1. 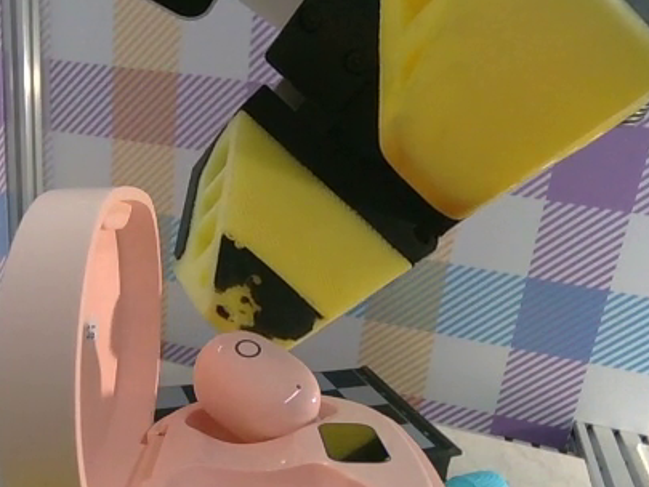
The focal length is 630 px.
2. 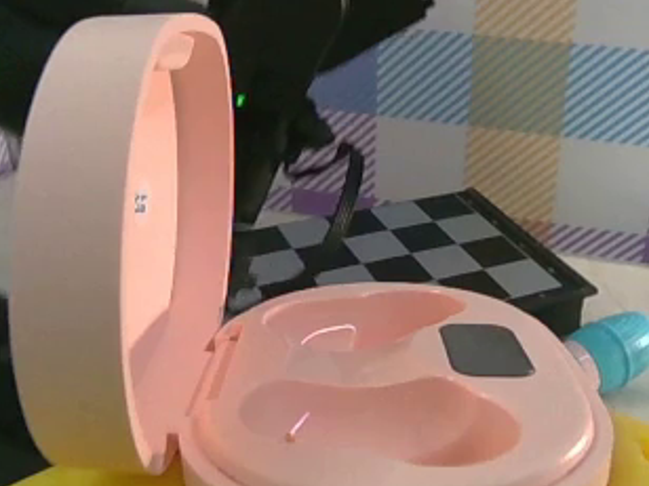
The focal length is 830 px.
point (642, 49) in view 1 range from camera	83 mm
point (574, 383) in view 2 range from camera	76 mm
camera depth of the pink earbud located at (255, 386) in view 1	91 mm
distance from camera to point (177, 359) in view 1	850 mm
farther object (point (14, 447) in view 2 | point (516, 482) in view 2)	point (14, 447) in view 2
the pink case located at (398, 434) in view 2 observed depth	72 mm
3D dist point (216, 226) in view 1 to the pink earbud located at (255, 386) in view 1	48 mm
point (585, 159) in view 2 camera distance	739 mm
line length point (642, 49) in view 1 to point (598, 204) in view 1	663 mm
